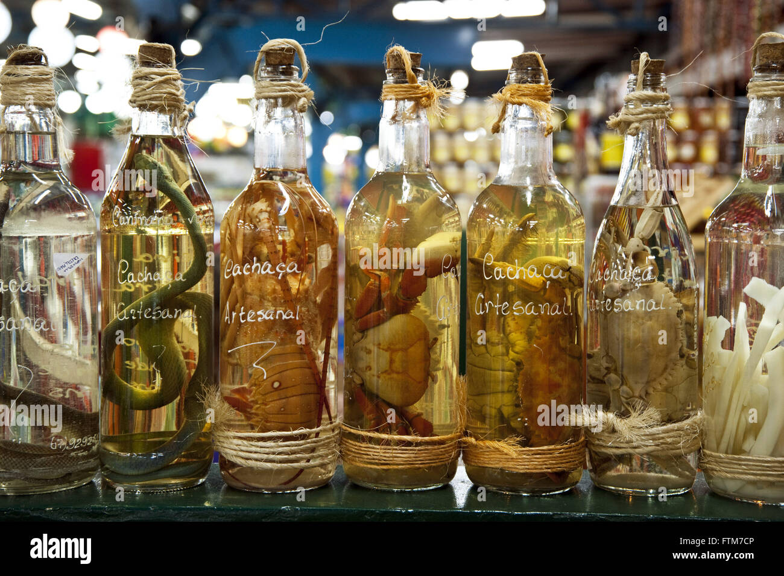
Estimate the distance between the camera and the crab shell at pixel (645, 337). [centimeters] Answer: 81.2 centimetres
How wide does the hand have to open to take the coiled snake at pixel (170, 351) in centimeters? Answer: 7.4 centimetres
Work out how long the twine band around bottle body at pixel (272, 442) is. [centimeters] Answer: 8.6 centimetres
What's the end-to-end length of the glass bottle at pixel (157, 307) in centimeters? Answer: 30.2 centimetres
